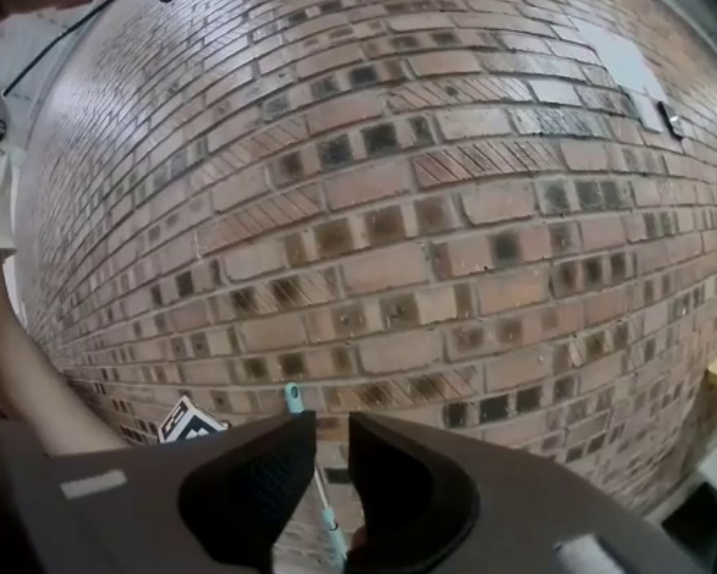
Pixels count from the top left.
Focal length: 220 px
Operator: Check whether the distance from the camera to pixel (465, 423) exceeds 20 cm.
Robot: yes
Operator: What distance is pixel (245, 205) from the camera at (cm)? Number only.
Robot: 31.0
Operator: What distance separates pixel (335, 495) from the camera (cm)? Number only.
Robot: 33.5
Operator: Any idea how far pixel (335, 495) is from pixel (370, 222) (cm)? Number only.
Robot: 52.1
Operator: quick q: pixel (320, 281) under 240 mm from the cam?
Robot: no
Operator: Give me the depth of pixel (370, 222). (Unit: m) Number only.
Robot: 0.292
